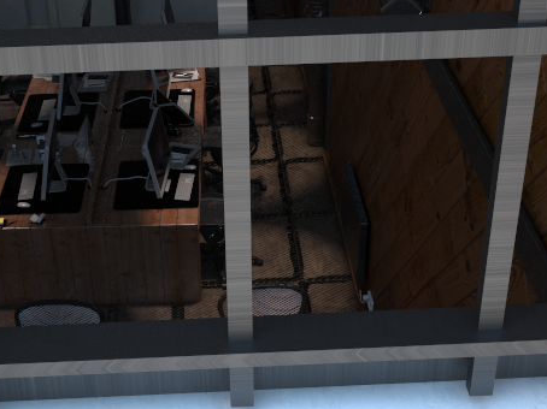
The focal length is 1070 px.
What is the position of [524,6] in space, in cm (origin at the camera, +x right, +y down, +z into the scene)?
(52, -41, 225)

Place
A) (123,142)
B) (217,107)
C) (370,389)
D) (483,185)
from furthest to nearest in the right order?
1. (217,107)
2. (123,142)
3. (483,185)
4. (370,389)

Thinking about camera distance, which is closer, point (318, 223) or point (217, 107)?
point (318, 223)

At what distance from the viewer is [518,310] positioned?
8.97 feet

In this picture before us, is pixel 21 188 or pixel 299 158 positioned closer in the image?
pixel 21 188

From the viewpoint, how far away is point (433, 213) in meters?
5.96

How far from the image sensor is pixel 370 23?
7.47 feet

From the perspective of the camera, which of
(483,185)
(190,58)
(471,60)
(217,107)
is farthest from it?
(217,107)

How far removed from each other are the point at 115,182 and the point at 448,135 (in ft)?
13.3

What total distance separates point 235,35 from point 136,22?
11874mm

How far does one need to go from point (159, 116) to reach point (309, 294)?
1.91 metres

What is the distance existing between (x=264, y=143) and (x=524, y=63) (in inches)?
349

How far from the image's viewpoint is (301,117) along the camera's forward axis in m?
11.7

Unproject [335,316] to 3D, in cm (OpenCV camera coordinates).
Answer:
(16, 29, 271)

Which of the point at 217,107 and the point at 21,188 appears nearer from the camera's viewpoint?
the point at 21,188

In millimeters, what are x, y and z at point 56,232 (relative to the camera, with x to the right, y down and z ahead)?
(-1698, 221, 8294)

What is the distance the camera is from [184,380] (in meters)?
2.81

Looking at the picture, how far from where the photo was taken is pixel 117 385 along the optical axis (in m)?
2.80

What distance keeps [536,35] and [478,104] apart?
2685 mm

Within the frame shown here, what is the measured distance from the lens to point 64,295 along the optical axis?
8.58 metres

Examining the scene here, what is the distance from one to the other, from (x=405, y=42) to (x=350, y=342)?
0.78 metres

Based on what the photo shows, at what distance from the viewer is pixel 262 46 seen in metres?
2.22

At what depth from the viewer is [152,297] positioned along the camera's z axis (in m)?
8.63
